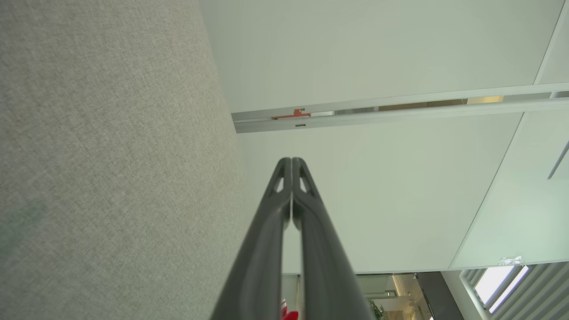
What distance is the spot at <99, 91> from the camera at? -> ~15 cm
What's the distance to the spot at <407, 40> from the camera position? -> ~61 cm
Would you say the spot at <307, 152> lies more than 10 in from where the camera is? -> Yes
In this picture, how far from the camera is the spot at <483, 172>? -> ~83 cm
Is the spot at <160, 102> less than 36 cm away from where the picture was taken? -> Yes
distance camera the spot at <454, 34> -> ~59 cm
